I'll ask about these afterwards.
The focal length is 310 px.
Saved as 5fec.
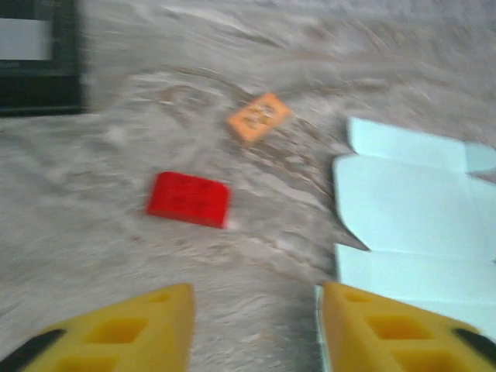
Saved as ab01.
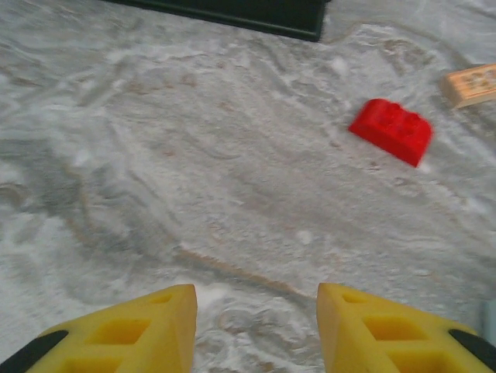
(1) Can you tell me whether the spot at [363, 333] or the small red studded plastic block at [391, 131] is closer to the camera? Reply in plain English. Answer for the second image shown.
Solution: Between the spot at [363, 333] and the small red studded plastic block at [391, 131], the one more in the foreground is the spot at [363, 333].
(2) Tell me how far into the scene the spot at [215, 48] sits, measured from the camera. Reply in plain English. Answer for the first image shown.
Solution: In camera coordinates, the spot at [215, 48] has a depth of 326 mm.
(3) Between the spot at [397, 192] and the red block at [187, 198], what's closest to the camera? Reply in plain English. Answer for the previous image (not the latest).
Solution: Looking at the spot at [397, 192] and the red block at [187, 198], what sits nearer the lens is the red block at [187, 198].
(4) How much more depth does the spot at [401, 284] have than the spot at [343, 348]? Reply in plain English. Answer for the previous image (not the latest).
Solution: The spot at [401, 284] is farther from the camera than the spot at [343, 348] by 203 mm.
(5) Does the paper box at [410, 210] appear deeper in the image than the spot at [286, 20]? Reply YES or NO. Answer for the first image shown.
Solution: NO.
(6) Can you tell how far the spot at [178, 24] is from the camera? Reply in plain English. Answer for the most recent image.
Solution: The spot at [178, 24] is at a depth of 299 mm.
